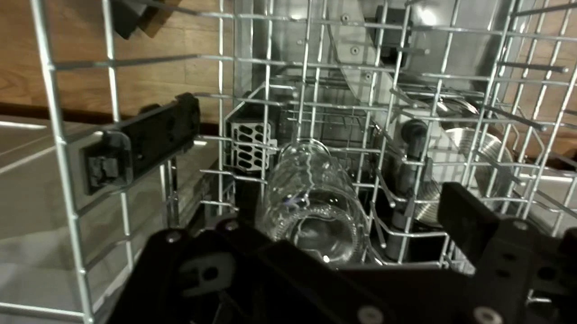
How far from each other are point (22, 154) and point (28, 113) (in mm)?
465

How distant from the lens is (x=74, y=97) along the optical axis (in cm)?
101.1

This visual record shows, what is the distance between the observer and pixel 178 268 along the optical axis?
94 mm

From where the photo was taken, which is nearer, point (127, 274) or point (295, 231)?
point (295, 231)

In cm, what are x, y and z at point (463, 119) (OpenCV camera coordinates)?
(16.8, -4.3, 32.1)

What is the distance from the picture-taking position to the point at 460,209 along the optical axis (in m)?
0.141

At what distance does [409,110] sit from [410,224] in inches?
4.87

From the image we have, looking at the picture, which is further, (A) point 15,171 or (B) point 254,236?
(A) point 15,171

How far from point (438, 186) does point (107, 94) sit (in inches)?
38.49

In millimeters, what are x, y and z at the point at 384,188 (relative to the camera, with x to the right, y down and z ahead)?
(96, 27, 339)

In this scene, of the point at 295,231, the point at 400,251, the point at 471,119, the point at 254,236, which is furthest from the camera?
the point at 400,251

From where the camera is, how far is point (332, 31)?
350 millimetres

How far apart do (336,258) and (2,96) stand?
4.124 feet

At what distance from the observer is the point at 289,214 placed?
222 mm

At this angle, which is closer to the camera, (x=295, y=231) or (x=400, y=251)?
(x=295, y=231)

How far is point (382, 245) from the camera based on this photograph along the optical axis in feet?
1.270

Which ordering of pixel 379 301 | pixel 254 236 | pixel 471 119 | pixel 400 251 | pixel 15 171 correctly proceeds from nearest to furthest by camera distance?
pixel 379 301
pixel 254 236
pixel 471 119
pixel 400 251
pixel 15 171

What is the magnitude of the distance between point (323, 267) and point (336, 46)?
0.311 m

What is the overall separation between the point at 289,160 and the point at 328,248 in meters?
0.095

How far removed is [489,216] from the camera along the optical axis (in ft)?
0.416

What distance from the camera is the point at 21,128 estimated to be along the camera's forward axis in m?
0.844

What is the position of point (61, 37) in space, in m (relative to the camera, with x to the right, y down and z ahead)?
(-0.656, -0.360, 0.947)

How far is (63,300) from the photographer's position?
1.110 ft
